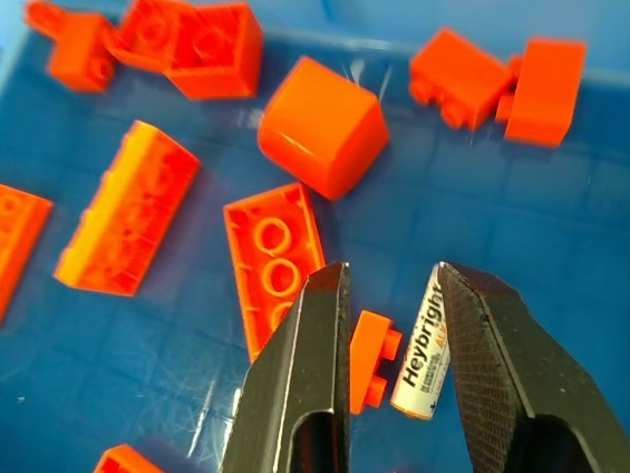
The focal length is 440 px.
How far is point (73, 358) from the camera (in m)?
0.18
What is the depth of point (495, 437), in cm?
6.6
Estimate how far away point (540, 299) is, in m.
0.15
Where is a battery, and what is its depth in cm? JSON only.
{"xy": [418, 386], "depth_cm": 14.1}
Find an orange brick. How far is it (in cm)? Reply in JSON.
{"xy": [321, 129], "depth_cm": 14.6}
